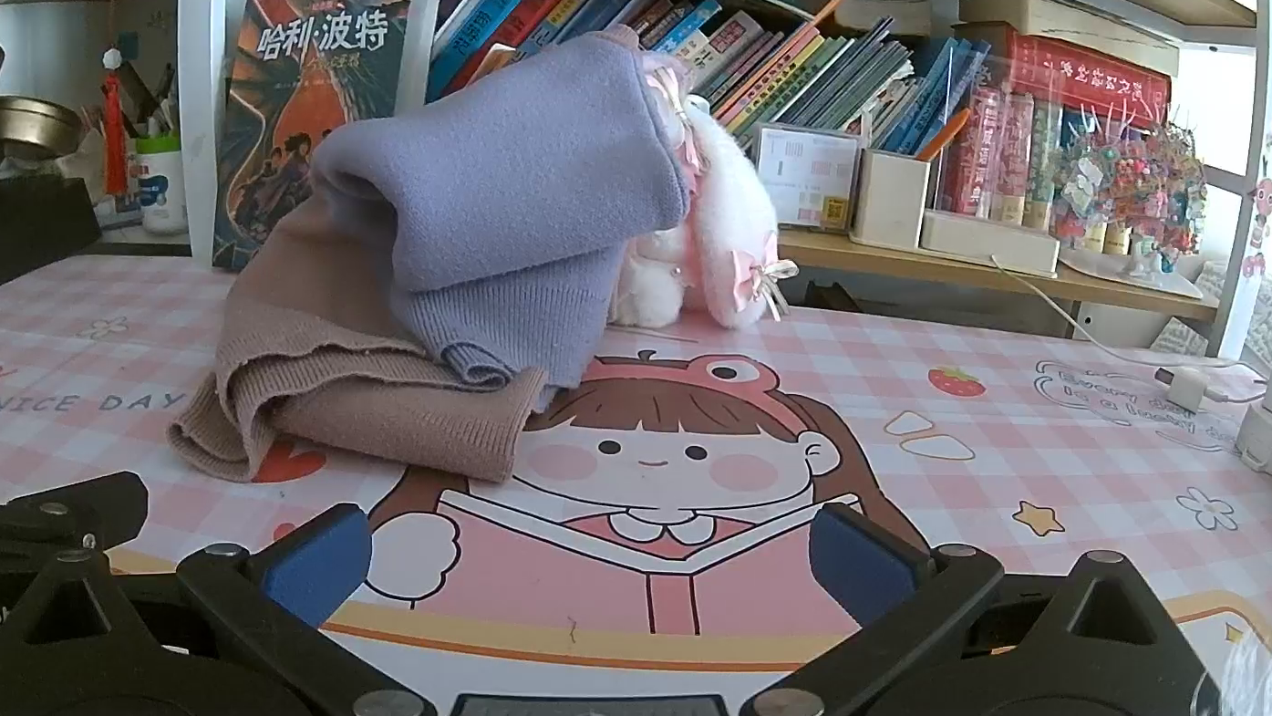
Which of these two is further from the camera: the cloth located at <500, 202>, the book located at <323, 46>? the book
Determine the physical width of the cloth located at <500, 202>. 13.8 centimeters
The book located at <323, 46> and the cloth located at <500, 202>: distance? 26.2 centimeters
